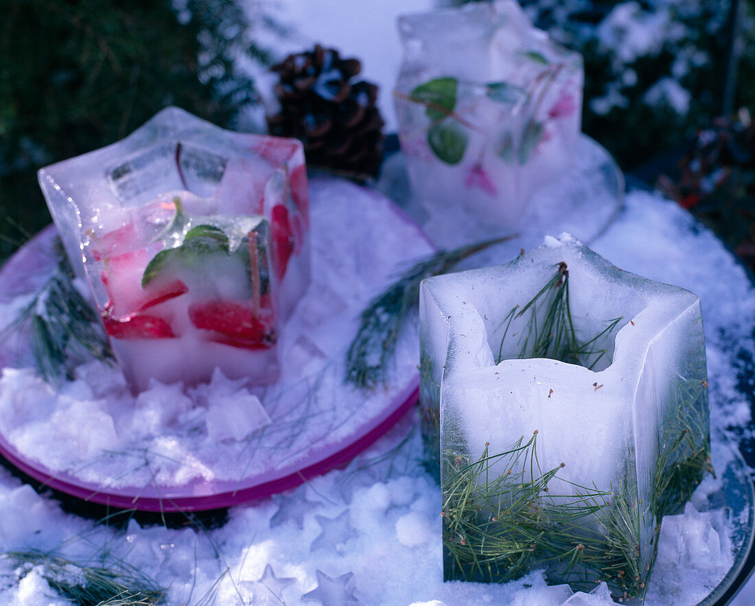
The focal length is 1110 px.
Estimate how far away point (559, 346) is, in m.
0.585
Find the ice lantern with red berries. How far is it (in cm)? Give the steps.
Pixel: (188, 245)
Edge pixels: (134, 132), (256, 381)
Span in the image = √((256 − 134)² + (381 − 132)²) = 277 px
Physical span ≈ 15.8 cm
Distance from the camera = focal length × physical span ÷ span in the image = 1110 × 15.8 ÷ 277 = 63.3 cm
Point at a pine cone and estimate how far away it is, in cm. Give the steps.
Pixel: (329, 111)
Edge pixels: (289, 55), (373, 176)
Span in the image = √((373 − 289)² + (176 − 55)²) = 147 px
Physical span ≈ 10.2 cm
Distance from the camera = focal length × physical span ÷ span in the image = 1110 × 10.2 ÷ 147 = 77.0 cm
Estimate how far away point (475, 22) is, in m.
0.748
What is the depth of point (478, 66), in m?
0.726
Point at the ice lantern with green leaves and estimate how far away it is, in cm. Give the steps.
Pixel: (561, 416)
Edge pixels: (552, 237), (565, 582)
Span in the image = √((565 − 552)² + (582 − 237)²) = 345 px
Physical span ≈ 16.6 cm
Distance from the camera = focal length × physical span ÷ span in the image = 1110 × 16.6 ÷ 345 = 53.4 cm
